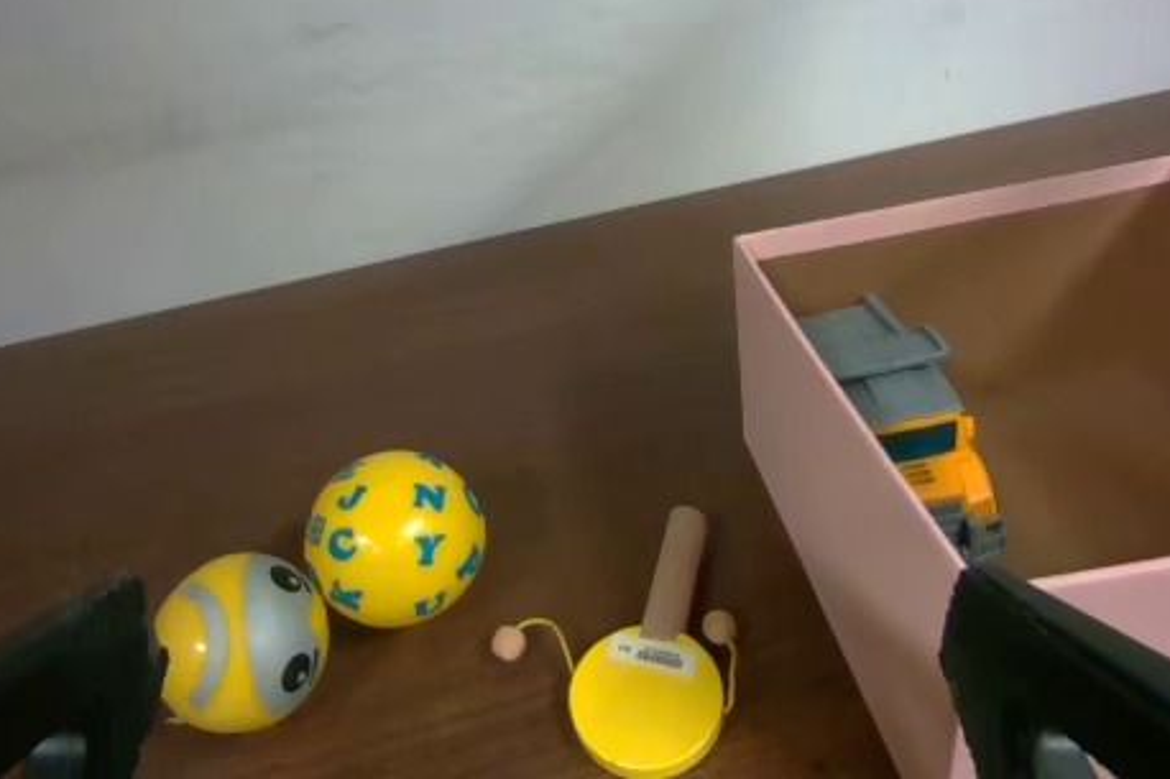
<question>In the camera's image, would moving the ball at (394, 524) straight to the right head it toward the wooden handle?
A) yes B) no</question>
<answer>A</answer>
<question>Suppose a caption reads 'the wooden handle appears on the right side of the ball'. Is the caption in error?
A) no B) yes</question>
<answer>A</answer>
